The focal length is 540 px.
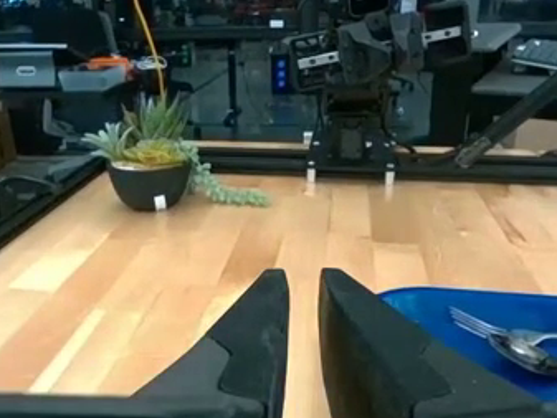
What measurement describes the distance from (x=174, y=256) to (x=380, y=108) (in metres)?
0.361

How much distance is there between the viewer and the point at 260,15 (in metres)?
3.557

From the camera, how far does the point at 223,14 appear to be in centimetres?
354.8

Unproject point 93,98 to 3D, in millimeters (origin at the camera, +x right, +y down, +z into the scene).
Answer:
(-662, -396, 1870)

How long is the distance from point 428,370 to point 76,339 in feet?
1.311

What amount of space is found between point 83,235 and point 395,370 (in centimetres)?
57.7

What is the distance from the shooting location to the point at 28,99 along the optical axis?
1.924 metres

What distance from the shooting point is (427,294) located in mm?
443

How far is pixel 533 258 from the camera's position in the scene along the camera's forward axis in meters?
0.553

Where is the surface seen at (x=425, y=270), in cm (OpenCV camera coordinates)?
(14.2, 5.9, 52.9)

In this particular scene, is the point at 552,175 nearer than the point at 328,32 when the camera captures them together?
No

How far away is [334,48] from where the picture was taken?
578 millimetres

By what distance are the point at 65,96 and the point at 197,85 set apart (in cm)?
181.1

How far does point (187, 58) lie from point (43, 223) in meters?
3.152

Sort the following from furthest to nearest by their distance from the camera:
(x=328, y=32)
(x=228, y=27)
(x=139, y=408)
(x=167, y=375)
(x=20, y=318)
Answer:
(x=228, y=27) → (x=328, y=32) → (x=20, y=318) → (x=167, y=375) → (x=139, y=408)

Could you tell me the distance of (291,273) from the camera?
0.518m

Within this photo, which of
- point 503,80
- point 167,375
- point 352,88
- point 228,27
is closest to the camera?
point 167,375

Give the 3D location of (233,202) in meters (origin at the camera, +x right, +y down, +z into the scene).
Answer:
(-0.058, -0.009, 0.685)

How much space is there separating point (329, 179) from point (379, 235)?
190 mm

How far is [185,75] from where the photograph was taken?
11.851 ft

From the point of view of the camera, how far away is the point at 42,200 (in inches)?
25.50

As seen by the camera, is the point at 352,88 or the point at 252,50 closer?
the point at 352,88
